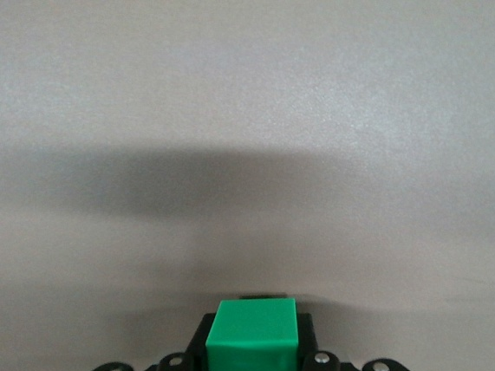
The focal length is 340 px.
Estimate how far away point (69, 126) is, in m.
0.15
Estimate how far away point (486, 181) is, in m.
0.15
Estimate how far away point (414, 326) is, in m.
0.17
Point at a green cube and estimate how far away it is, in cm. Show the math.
Position in the image: (252, 348)
Edge pixels: (207, 357), (296, 357)
Size in pixels = 296 - 207 = 89 px
Real size ≈ 3.4 cm
Distance from the camera = focal length × real size / size in pixels = 340 × 3.4 / 89 = 13.0 cm
